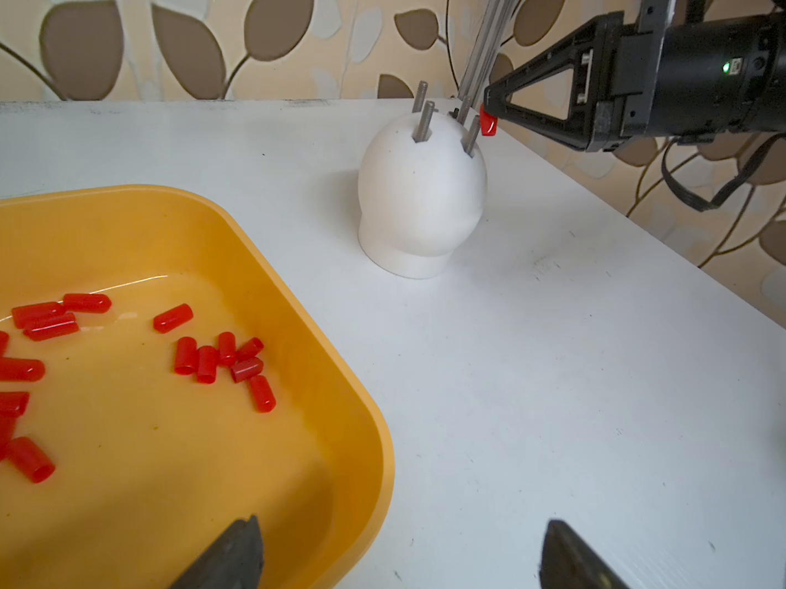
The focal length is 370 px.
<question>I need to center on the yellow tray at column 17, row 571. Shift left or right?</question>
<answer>left</answer>
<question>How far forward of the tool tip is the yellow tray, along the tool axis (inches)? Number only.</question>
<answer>1.4</answer>
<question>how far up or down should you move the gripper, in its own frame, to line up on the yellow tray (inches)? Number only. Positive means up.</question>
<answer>-2.7</answer>
